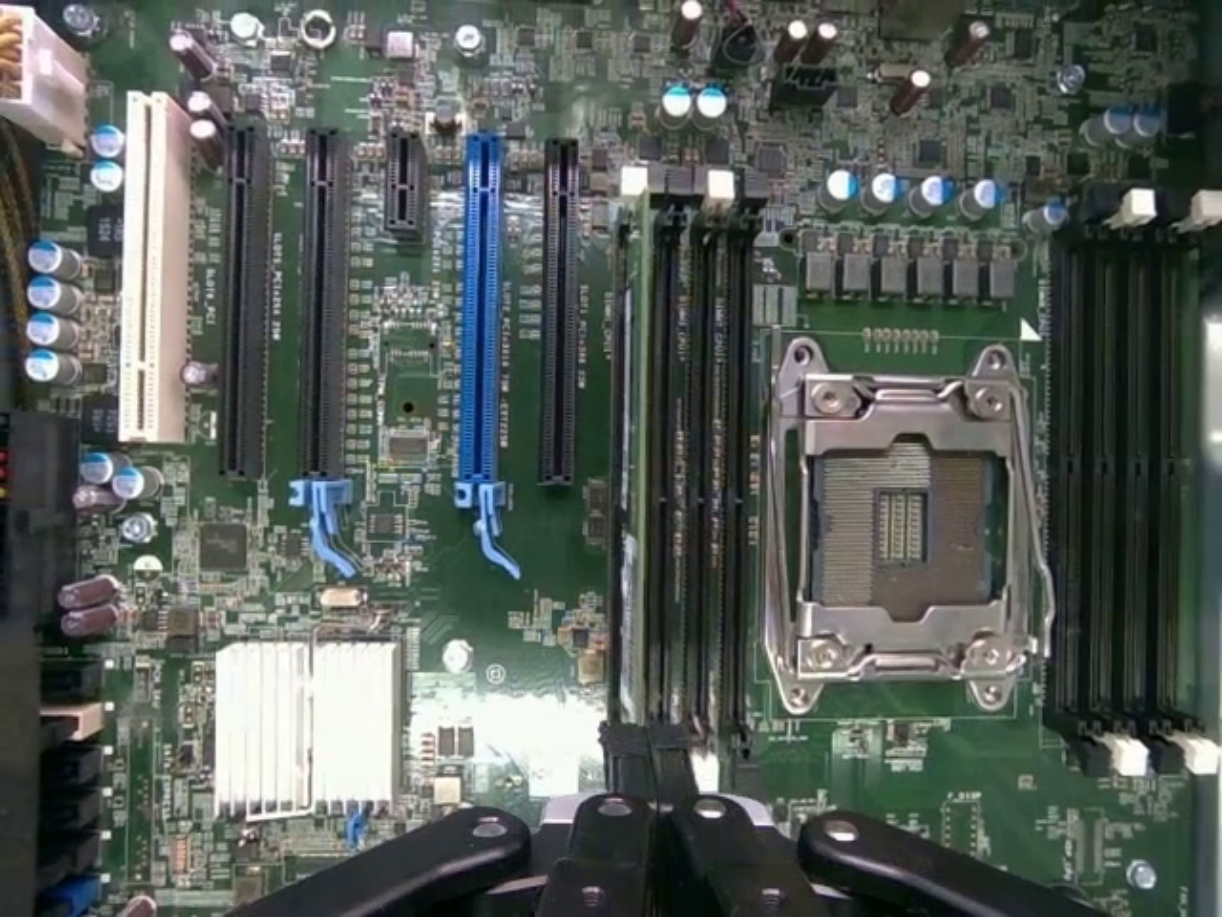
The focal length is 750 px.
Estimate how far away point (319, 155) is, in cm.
19.5
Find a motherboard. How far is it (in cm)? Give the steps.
Pixel: (541, 371)
Edges: (73, 458), (1194, 458)
Apparent size = 1194 - 73 = 1121 px
True size ≈ 31.3 cm
Distance from the camera = focal length × true size / apparent size = 750 × 31.3 / 1121 = 20.9 cm
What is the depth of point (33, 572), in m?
0.179
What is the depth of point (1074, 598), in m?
0.215
